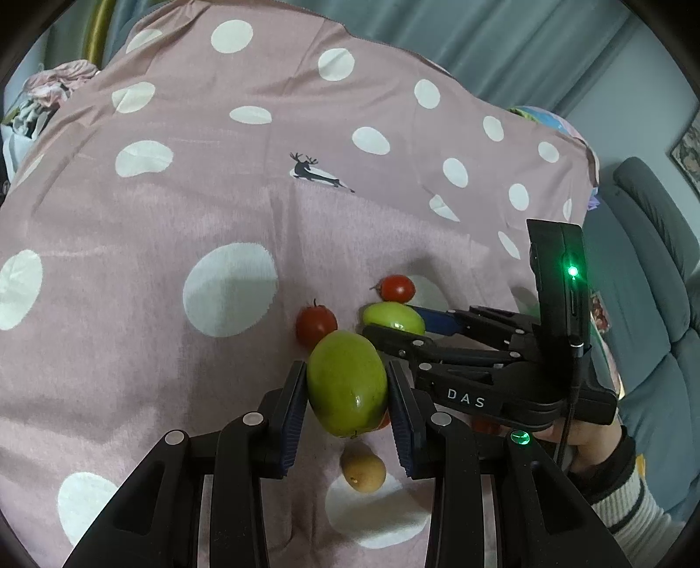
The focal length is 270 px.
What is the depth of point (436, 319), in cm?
21.1
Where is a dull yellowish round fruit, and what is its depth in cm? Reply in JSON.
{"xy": [363, 470], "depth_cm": 13.8}
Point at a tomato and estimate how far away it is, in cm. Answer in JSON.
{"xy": [397, 286], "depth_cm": 22.8}
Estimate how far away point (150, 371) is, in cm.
12.3
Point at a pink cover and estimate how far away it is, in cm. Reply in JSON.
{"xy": [166, 243], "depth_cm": 16.7}
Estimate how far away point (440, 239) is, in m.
0.297
